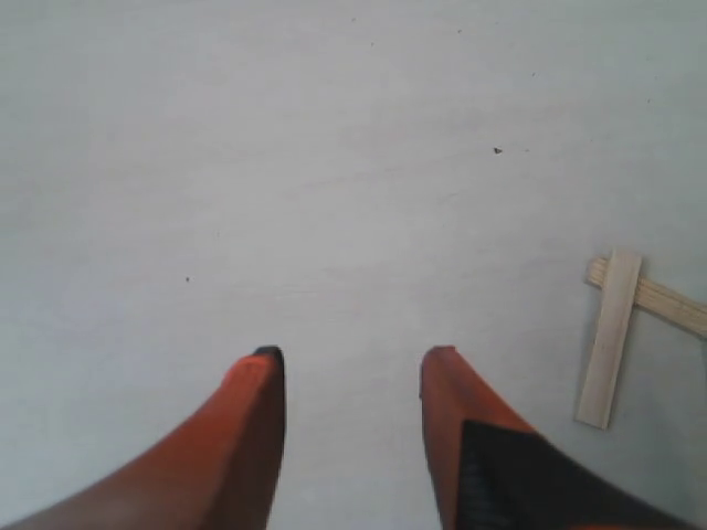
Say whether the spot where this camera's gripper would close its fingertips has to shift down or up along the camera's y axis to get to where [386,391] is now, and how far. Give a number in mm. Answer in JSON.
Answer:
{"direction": "down", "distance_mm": 58}

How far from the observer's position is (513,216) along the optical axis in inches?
14.71

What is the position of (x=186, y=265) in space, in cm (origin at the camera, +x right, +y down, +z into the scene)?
(-10.3, 1.6, 33.9)

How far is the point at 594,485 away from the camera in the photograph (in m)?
0.070

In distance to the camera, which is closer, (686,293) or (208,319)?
(208,319)

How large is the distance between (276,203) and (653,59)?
322 mm

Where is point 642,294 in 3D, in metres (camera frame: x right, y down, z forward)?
(0.190, 0.035, 0.358)

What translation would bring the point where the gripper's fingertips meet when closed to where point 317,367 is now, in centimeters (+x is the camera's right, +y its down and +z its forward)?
(-2.2, 4.4, 20.5)

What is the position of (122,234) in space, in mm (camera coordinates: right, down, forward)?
(-143, -4, 342)

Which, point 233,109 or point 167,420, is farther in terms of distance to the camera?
point 233,109

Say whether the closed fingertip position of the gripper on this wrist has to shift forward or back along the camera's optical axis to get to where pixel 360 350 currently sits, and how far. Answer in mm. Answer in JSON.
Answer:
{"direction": "forward", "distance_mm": 212}

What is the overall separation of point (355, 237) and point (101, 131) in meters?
0.183

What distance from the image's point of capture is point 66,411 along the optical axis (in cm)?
30.4

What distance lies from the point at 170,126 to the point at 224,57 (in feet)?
0.220

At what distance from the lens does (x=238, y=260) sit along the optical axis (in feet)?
1.127

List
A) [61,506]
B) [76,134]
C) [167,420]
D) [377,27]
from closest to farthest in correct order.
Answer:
[61,506], [167,420], [76,134], [377,27]

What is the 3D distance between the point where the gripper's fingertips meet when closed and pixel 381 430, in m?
0.212

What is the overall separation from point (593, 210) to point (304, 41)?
242 millimetres

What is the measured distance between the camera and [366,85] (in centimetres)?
40.0

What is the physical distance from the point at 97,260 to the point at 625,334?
13.08 inches

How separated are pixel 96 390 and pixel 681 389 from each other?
1.151 ft

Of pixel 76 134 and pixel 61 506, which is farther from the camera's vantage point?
pixel 76 134

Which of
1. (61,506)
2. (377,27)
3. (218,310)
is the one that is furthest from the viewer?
(377,27)

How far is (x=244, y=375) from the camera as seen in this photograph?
0.326 feet

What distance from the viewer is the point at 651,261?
37.2 cm

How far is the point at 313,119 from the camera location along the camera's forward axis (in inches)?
15.16

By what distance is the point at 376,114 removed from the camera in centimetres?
39.2
